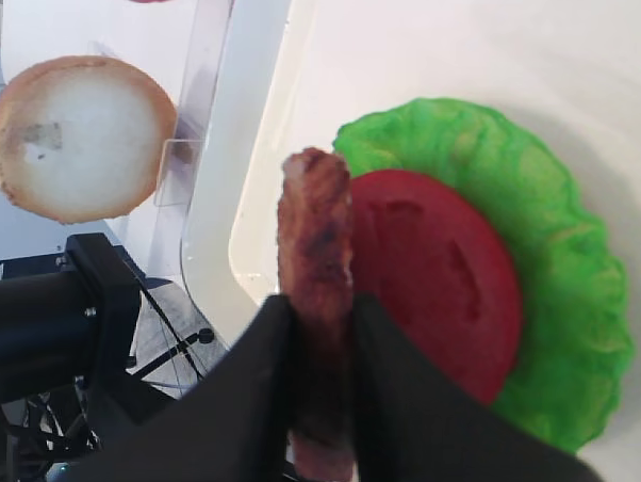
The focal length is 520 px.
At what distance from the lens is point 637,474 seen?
14.9 centimetres

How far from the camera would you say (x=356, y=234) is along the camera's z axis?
17.8 cm

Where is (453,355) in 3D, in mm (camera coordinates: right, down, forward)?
(39, 33, 153)

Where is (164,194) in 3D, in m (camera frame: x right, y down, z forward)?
(-0.097, -0.029, 0.322)

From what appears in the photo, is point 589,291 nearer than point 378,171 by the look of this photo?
Yes

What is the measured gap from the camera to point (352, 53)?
20.9cm

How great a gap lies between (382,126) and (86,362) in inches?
14.51

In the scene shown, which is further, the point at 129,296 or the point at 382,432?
the point at 129,296

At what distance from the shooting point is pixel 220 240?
0.290m

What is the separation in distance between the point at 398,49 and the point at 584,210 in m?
0.095

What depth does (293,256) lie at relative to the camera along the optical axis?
109 mm

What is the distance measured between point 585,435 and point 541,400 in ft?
0.042

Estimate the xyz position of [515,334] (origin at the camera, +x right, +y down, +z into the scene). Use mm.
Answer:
(53, 25, 141)

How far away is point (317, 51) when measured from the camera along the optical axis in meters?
0.223

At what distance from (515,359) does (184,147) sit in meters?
0.212

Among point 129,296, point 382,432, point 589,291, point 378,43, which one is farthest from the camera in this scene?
point 129,296

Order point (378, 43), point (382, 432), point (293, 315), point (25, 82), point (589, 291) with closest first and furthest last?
point (382, 432) < point (293, 315) < point (589, 291) < point (378, 43) < point (25, 82)

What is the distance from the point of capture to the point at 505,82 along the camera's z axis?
0.535 feet

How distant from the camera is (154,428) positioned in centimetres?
6.8

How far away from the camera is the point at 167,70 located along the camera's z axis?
32.0 centimetres

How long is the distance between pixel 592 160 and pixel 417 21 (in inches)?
3.09

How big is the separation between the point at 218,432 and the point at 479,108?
0.119m

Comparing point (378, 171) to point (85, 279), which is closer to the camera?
point (378, 171)
